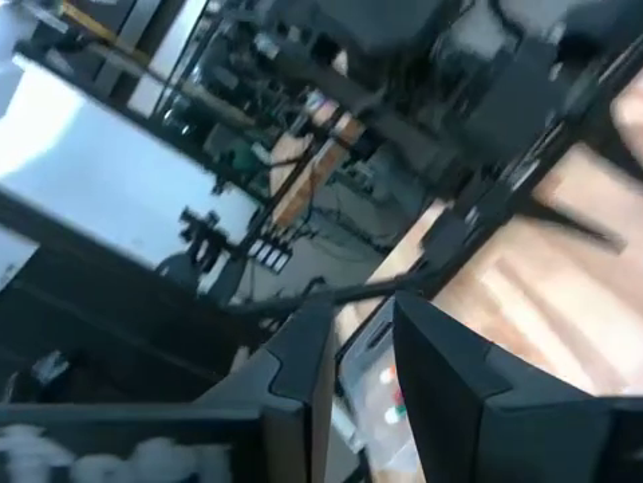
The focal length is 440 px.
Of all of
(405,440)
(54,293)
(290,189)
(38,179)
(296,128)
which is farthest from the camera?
(38,179)

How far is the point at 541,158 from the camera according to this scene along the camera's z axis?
590mm

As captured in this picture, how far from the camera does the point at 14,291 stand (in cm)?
269.0

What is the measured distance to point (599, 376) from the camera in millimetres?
400

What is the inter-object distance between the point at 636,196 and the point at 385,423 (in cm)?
41.4

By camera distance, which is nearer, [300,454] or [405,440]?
[300,454]

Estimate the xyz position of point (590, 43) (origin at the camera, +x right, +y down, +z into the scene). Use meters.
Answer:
(0.146, -0.107, 0.232)

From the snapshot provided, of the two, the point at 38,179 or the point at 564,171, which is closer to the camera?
the point at 564,171

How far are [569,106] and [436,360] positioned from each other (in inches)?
8.75

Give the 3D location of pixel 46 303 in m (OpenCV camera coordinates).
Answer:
(-1.746, 0.395, 2.785)

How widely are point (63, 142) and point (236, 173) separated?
2.698m

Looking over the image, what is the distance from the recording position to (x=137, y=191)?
3.821m

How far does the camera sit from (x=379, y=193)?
2.771m

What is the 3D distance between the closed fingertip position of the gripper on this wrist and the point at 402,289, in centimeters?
54.7

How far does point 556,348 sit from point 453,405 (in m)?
0.450

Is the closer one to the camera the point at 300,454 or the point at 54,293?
the point at 300,454

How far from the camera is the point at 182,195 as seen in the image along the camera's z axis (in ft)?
12.623

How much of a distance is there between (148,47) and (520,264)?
4.933m

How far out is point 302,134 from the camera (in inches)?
56.08

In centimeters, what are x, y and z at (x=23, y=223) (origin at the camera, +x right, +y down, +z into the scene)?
(-36.6, -2.2, 53.9)

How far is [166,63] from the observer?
4600 mm

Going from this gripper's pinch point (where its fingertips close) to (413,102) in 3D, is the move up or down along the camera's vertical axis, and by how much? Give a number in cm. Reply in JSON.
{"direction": "up", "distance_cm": 10.3}

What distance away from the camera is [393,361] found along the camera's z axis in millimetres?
647

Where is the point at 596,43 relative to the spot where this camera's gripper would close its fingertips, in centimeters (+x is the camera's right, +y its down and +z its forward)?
(13.6, -12.4, 12.1)

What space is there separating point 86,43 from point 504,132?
91.54 inches

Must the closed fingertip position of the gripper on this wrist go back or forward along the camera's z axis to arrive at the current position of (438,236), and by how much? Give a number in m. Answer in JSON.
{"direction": "forward", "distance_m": 0.166}

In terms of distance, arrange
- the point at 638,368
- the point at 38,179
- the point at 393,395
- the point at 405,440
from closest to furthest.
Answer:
1. the point at 638,368
2. the point at 405,440
3. the point at 393,395
4. the point at 38,179
